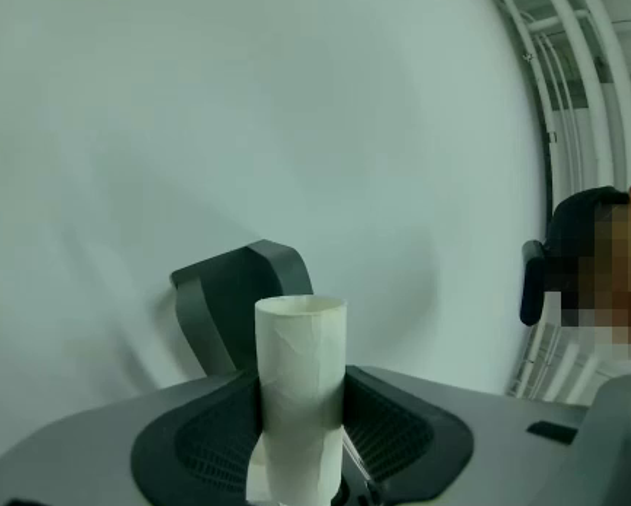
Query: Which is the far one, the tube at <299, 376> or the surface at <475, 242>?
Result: Probably the surface at <475, 242>.
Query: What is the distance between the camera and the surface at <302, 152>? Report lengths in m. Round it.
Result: Close to 0.22m.
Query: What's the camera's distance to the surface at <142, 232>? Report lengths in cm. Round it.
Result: 16cm.
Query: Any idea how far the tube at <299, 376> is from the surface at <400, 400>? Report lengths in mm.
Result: I get 36mm.
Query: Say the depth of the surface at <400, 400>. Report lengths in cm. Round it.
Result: Estimated at 6cm.
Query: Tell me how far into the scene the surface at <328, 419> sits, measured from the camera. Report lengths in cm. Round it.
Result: 8cm, roughly.
